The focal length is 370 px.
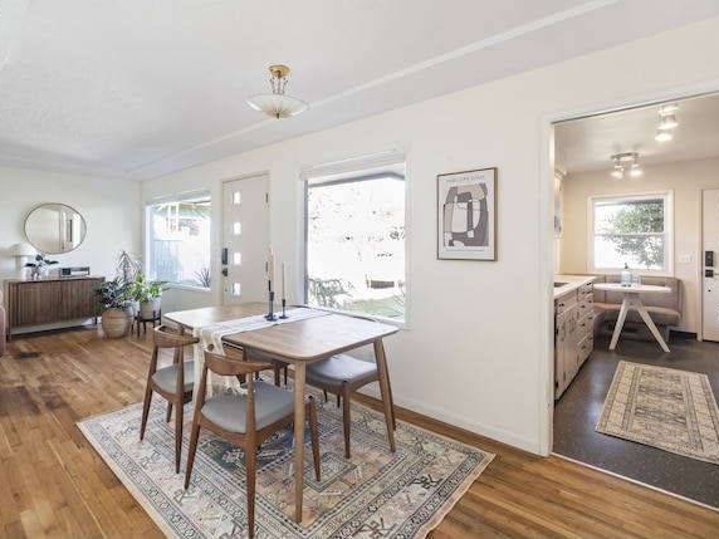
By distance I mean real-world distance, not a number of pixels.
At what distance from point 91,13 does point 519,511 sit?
3.24 metres

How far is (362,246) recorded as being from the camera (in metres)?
3.67

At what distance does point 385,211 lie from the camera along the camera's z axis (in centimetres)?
343

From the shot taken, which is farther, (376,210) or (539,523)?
(376,210)

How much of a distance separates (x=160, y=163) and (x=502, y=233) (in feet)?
15.5

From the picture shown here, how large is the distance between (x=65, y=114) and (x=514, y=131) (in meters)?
3.76

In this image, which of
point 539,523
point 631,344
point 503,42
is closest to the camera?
point 539,523

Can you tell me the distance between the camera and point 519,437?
243 centimetres

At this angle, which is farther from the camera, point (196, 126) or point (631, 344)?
point (631, 344)

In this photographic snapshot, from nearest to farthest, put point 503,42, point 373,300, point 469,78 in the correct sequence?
point 503,42 → point 469,78 → point 373,300

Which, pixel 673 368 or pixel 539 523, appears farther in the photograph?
pixel 673 368

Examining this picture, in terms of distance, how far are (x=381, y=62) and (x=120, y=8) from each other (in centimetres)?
143

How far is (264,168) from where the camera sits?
13.5ft

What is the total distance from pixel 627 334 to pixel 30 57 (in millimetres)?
6888

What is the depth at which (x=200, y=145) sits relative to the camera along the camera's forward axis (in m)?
4.19

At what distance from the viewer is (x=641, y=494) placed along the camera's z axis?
6.53 ft

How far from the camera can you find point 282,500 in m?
1.85

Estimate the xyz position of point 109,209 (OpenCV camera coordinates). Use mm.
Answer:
(-4176, -1010, 6049)

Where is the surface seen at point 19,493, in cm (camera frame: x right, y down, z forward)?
(-175, 115, 184)

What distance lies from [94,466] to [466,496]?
6.83 feet

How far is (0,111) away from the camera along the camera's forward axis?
3124mm

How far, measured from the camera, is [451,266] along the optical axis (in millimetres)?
2744

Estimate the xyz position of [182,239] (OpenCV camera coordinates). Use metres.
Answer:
(-2.82, -0.48, 5.83)
